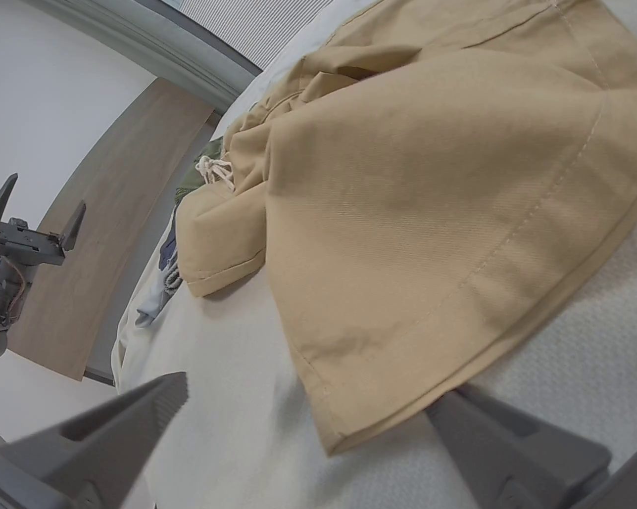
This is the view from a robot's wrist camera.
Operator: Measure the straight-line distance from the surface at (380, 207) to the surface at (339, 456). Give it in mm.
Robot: 95
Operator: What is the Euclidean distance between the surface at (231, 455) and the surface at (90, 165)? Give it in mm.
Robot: 1257
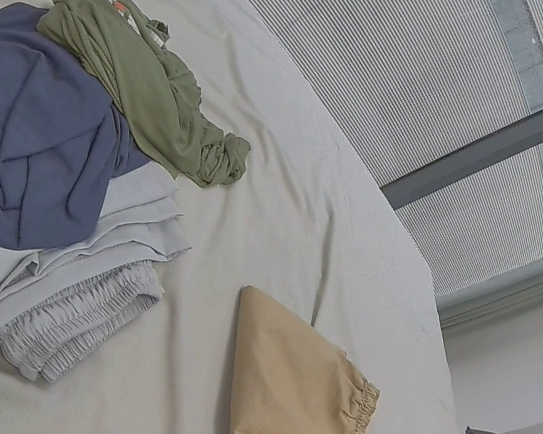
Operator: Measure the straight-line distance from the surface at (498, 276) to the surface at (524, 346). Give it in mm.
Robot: 488
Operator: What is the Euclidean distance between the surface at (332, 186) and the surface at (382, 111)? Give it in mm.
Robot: 884
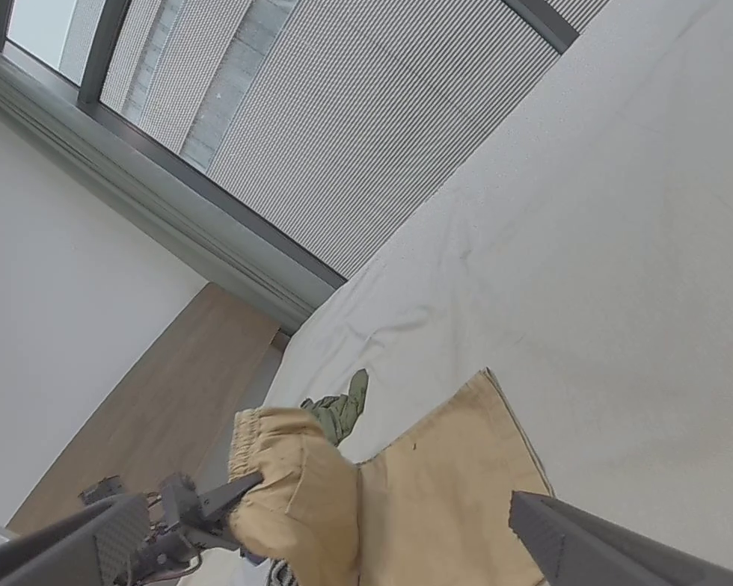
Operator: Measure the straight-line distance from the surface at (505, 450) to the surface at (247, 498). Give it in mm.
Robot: 256
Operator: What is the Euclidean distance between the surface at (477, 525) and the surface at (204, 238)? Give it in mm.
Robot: 1647
